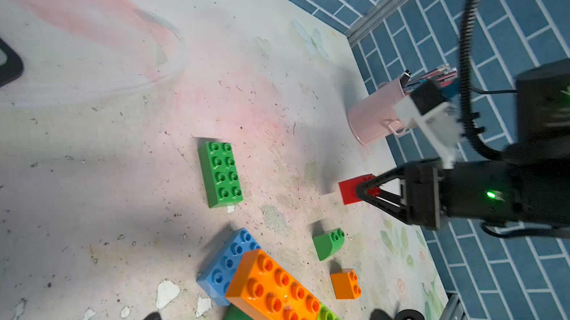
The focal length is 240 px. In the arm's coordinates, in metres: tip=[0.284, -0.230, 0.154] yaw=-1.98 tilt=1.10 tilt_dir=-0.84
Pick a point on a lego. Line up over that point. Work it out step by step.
Lego: pixel (214, 280)
Spot straight below the gripper: (150, 312)
Offset right in the picture ≈ 0.041 m
Offset up in the picture ≈ 0.023 m
Picture right, in the arm's axes = (cos(yaw), sin(yaw)) = (cos(-1.98), sin(-1.98)) = (-0.398, -0.917)
Picture up, in the arm's axes = (-sin(yaw), cos(yaw)) = (0.917, -0.398)
Move = offset right × picture right + offset up × picture up = 0.041 × (-0.398, -0.917) + 0.023 × (0.917, -0.398) = (0.005, -0.047) m
Target = tip + move = (0.284, -0.230) + (0.005, -0.047) = (0.289, -0.277) m
Distance to move = √(0.005² + (-0.047)²) = 0.047 m
Lined up to begin with (within 0.02 m)? 0.047 ≥ 0.02, so no
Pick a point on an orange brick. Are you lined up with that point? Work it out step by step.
Orange brick: pixel (265, 292)
Spot straight below the gripper: (150, 312)
Offset right in the picture ≈ 0.035 m
Offset up in the picture ≈ 0.011 m
Picture right, in the arm's axes = (cos(yaw), sin(yaw)) = (cos(-1.98), sin(-1.98)) = (-0.398, -0.917)
Picture up, in the arm's axes = (-sin(yaw), cos(yaw)) = (0.917, -0.398)
Move = offset right × picture right + offset up × picture up = 0.035 × (-0.398, -0.917) + 0.011 × (0.917, -0.398) = (-0.004, -0.036) m
Target = tip + move = (0.284, -0.230) + (-0.004, -0.036) = (0.280, -0.266) m
Distance to move = √((-0.004)² + (-0.036)²) = 0.036 m
Lined up (within 0.02 m)? 0.036 ≥ 0.02, so no
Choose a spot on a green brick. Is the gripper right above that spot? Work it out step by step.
Green brick: pixel (221, 180)
Spot straight below the gripper: (150, 312)
Offset right in the picture ≈ 0.039 m
Offset up in the picture ≈ 0.111 m
Picture right, in the arm's axes = (cos(yaw), sin(yaw)) = (cos(-1.98), sin(-1.98)) = (-0.398, -0.917)
Picture up, in the arm's axes = (-sin(yaw), cos(yaw)) = (0.917, -0.398)
Move = offset right × picture right + offset up × picture up = 0.039 × (-0.398, -0.917) + 0.111 × (0.917, -0.398) = (0.086, -0.080) m
Target = tip + move = (0.284, -0.230) + (0.086, -0.080) = (0.370, -0.310) m
Distance to move = √(0.086² + (-0.080)²) = 0.117 m
Lined up (within 0.02 m)? 0.117 ≥ 0.02, so no
